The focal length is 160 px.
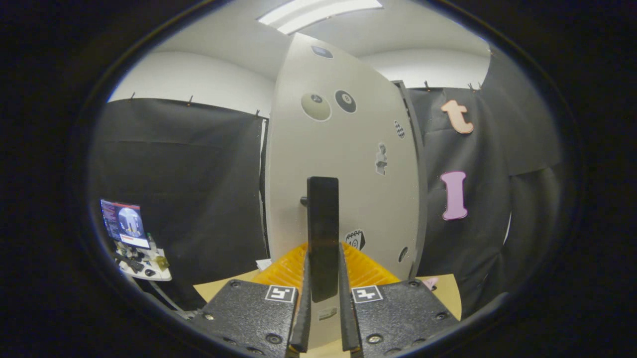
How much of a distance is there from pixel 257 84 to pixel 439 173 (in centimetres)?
213.0

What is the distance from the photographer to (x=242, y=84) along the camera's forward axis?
132.7cm

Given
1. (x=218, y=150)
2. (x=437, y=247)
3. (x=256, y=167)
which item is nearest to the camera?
(x=437, y=247)

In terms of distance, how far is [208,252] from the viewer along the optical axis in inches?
31.27

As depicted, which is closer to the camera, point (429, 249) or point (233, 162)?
point (429, 249)

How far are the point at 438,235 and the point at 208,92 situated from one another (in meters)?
2.314

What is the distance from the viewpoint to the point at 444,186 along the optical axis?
74.3 centimetres

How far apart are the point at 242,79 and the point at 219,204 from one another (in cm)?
160.9

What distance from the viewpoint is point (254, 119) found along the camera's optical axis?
3.950ft

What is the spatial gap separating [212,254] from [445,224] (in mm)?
1565

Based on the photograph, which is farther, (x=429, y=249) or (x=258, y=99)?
(x=258, y=99)

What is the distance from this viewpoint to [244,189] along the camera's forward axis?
111.9cm

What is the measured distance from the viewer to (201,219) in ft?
2.677

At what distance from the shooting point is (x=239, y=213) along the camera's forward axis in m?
1.057

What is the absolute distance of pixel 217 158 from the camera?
3.114 feet

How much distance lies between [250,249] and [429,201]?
1.335 m

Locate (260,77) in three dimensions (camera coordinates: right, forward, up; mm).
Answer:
(-808, 1519, 1525)

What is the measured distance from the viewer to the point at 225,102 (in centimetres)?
118.8

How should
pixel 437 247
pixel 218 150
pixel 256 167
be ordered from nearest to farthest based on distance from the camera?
pixel 437 247 → pixel 218 150 → pixel 256 167

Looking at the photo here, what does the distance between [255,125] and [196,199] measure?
0.842m

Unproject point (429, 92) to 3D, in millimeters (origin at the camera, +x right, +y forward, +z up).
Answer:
(741, 754, 706)

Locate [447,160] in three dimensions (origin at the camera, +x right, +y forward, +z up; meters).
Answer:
(0.737, 0.727, 0.139)
